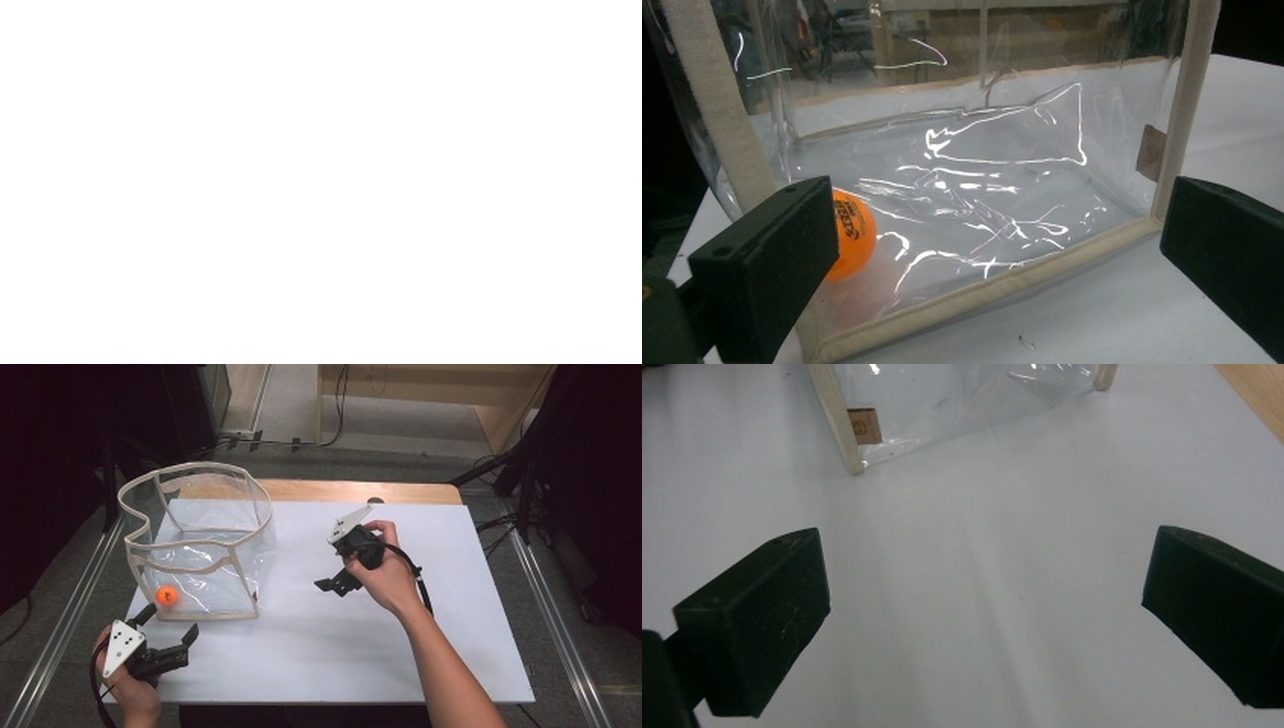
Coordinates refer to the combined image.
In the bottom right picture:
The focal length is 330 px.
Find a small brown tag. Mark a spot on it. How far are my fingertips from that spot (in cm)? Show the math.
Where the fingertips would meet: pixel (988, 565), depth ≈ 11.2 cm
Small brown tag: pixel (864, 425), depth ≈ 21.6 cm
Forward = object depth − fingertip depth = 21.6 − 11.2 = 10.4 cm
Right of the fingertips ≈ -7.4 cm
Down from the fingertips ≈ -8.6 cm
Total distance = √(forward² + right² + down²) = √(10.4² + (-7.4)² + (-8.6)²) = 15.4 cm
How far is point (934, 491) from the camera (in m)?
0.249
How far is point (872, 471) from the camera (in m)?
0.255
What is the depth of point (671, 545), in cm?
23.4
